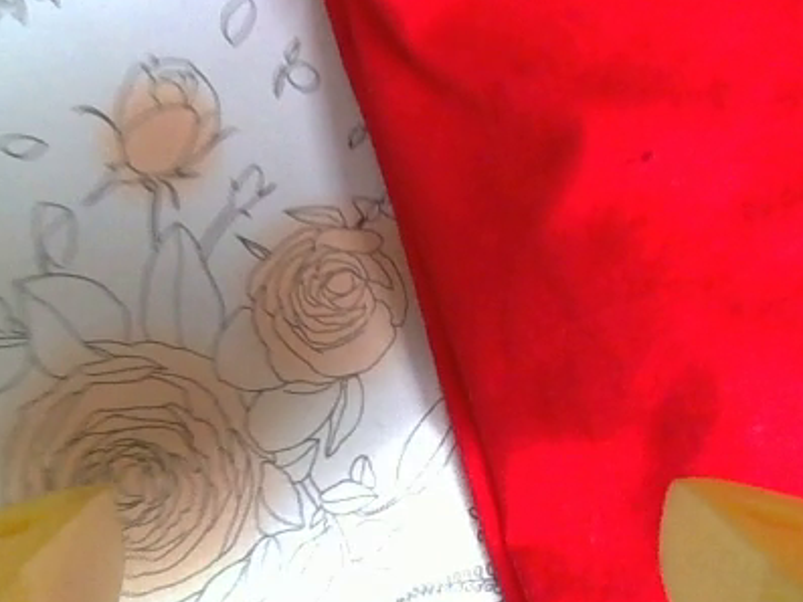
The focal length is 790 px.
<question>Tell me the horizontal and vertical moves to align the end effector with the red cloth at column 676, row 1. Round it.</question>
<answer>right: 2 in; up: 2 in</answer>
